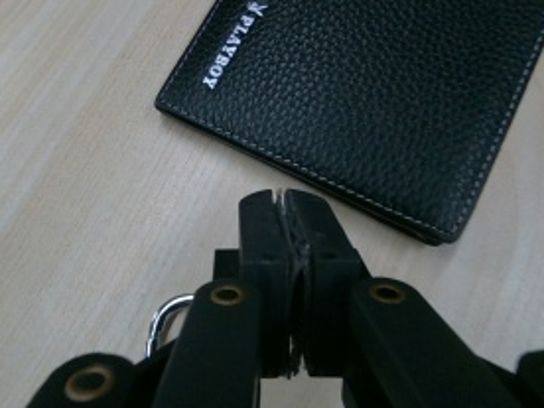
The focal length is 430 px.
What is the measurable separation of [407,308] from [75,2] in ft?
0.507

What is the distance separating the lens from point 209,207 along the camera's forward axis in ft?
0.441

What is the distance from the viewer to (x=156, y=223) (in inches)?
5.21

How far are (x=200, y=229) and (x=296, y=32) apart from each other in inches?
2.76

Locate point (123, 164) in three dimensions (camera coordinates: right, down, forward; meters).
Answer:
(-0.049, -0.013, 0.137)

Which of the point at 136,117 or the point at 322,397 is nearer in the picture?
the point at 322,397

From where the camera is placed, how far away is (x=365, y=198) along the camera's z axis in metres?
0.126

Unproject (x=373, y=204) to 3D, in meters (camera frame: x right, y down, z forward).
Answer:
(0.029, 0.000, 0.126)

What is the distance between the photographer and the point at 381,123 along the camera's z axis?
0.131 metres

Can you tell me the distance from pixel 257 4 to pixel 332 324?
0.354 ft

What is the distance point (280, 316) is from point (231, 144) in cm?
7.6

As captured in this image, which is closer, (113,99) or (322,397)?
(322,397)

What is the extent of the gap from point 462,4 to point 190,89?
9.2cm

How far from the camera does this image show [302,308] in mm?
76

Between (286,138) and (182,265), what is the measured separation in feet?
0.163

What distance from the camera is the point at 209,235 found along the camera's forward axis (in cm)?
13.2

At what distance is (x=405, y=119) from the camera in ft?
0.431

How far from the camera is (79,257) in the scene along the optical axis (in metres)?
0.129

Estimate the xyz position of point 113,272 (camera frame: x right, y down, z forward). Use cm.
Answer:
(-4.9, 2.1, 12.8)

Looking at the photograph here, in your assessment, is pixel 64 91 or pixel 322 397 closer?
pixel 322 397

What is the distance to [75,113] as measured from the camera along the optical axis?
14.1 cm
